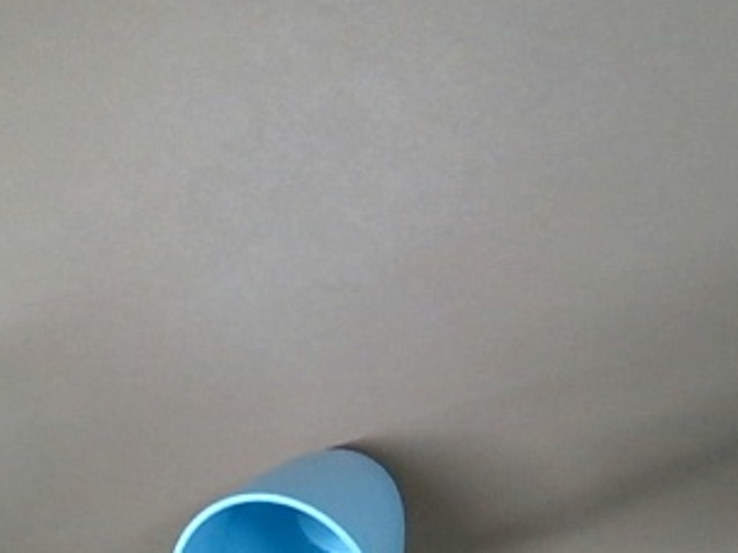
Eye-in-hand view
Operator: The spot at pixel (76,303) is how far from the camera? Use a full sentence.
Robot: The camera sees the spot at pixel (76,303) at a depth of 45.8 centimetres.
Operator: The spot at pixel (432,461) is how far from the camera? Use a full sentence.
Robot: The camera sees the spot at pixel (432,461) at a depth of 42.8 centimetres.
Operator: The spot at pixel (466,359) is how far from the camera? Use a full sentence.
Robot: The camera sees the spot at pixel (466,359) at a depth of 41.9 centimetres.
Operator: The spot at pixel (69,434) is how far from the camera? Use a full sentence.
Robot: The camera sees the spot at pixel (69,434) at a depth of 46.8 centimetres.
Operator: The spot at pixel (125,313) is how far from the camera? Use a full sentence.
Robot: The camera sees the spot at pixel (125,313) at a depth of 45.2 centimetres.
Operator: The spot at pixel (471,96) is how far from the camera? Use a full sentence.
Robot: The camera sees the spot at pixel (471,96) at a depth of 40.4 centimetres.
